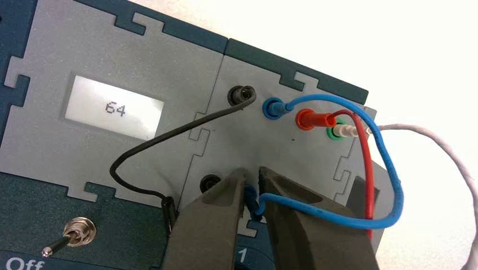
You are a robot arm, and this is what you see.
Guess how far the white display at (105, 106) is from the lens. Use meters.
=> Depth: 0.136 m.
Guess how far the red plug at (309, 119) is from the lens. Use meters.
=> Depth: 0.145 m.
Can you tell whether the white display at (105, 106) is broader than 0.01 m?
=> Yes
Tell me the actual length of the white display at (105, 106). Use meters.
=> Roughly 0.049 m at its longest.
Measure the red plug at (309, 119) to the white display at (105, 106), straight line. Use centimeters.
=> roughly 11.9 cm
